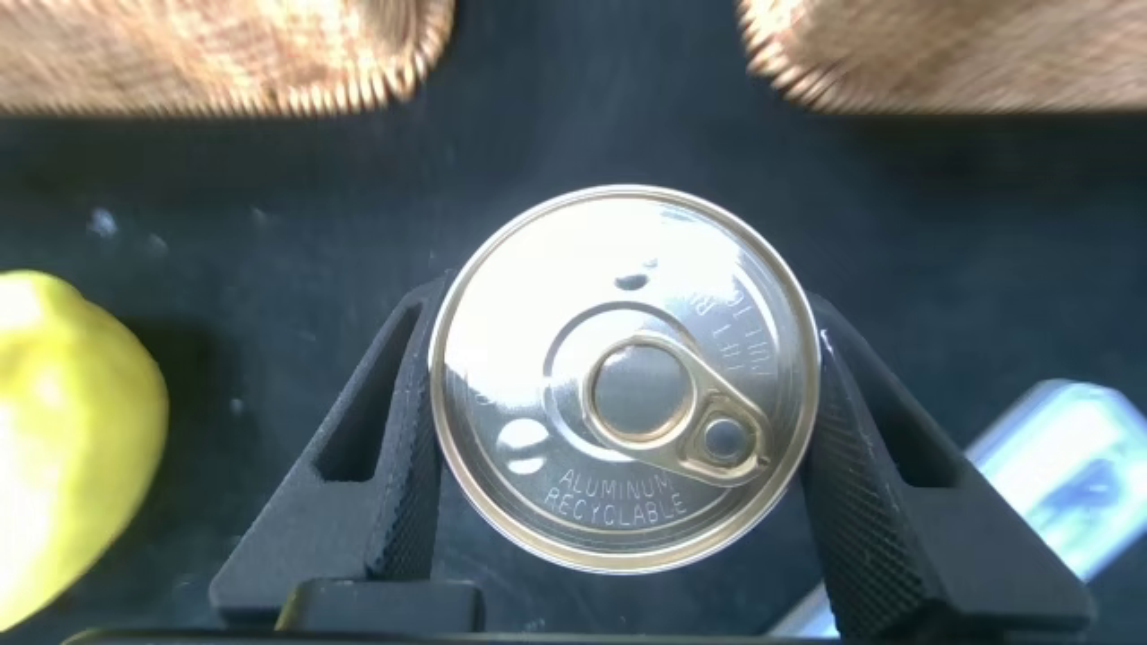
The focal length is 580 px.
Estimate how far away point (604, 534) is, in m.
0.103
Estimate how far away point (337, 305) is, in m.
0.148
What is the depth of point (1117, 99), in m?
0.132
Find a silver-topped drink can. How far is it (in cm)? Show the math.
Location: (619, 375)
Opposite edges: (431, 379), (818, 379)
Size in pixels = 818 - 431 = 387 px
Physical size ≈ 7.0 cm
Distance = focal length · physical size / size in pixels = 580 · 7.0 / 387 = 10.5 cm
